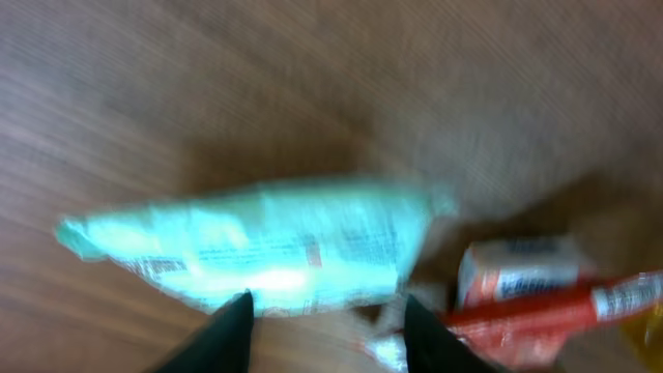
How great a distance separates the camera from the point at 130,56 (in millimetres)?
119

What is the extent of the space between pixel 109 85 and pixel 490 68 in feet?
0.471

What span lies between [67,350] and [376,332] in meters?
0.189

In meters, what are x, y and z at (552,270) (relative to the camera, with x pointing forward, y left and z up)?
(0.142, -0.096, -0.036)

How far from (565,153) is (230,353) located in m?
0.156

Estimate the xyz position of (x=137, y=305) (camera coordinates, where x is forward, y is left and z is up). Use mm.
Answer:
(185, 106, -66)

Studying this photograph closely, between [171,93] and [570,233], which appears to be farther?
[570,233]

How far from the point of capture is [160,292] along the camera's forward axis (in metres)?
0.181

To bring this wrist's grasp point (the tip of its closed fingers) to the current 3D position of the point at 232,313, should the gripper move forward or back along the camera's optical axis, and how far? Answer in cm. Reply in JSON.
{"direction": "back", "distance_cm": 1.8}

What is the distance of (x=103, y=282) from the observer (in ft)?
0.575

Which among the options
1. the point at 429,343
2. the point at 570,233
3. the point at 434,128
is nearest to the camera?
the point at 429,343

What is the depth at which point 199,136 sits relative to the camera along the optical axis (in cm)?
13.6

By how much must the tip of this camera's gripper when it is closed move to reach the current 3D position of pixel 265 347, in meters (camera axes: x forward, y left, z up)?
(0.114, 0.039, -0.066)

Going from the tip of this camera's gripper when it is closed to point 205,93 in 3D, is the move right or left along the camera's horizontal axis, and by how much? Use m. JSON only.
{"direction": "left", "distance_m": 0.046}

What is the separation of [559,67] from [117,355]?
0.280 meters

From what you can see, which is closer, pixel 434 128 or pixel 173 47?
pixel 173 47

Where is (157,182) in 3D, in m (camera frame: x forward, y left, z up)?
(0.146, 0.074, 0.001)

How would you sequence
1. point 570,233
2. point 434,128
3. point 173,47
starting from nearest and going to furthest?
point 173,47 < point 434,128 < point 570,233

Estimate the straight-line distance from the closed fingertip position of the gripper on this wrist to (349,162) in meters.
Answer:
0.068

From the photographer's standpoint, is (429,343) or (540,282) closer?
(429,343)

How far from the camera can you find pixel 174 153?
139 millimetres

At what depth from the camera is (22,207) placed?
0.149 m

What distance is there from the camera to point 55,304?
0.596ft

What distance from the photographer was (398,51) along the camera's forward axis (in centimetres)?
12.2

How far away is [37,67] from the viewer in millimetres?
119

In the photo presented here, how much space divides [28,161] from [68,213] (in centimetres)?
2.8

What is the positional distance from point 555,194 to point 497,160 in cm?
3.9
